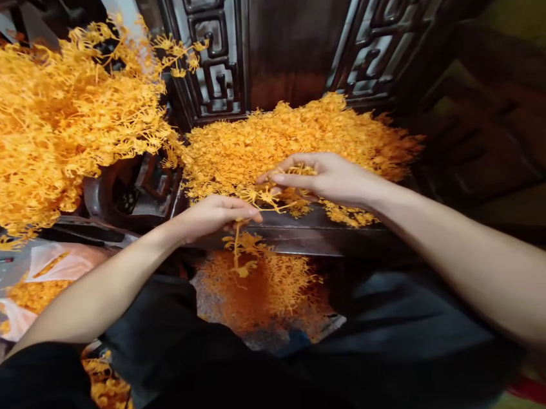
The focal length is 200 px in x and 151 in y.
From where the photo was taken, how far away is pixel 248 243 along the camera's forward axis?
411 millimetres

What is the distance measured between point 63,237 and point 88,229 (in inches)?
11.66

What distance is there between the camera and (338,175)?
0.889 ft

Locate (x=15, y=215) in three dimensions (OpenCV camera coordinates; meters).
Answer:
(-0.344, 0.019, 0.183)

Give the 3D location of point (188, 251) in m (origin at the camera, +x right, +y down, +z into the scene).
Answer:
(-0.282, 0.218, 0.641)

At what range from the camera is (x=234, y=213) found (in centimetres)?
26.0

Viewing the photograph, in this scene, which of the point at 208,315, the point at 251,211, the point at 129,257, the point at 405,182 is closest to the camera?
the point at 129,257

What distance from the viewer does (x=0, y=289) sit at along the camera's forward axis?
36.3 centimetres

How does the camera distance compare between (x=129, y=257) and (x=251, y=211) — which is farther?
(x=251, y=211)

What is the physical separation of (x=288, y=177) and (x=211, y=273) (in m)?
0.54

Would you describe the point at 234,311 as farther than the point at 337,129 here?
Yes

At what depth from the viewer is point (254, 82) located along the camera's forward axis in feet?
1.68

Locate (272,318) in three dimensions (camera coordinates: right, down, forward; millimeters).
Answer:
(-3, 425, 584)

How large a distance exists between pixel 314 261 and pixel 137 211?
0.79 metres

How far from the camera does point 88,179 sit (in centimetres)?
22.4

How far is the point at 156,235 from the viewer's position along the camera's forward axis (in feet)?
0.71

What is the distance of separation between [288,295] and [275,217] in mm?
265

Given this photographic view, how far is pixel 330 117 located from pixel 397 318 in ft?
1.60

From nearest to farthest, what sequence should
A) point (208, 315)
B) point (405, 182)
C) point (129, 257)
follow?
point (129, 257)
point (405, 182)
point (208, 315)

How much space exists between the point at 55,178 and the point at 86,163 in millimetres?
55

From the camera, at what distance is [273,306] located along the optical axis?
56.0 cm

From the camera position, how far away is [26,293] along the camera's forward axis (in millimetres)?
363
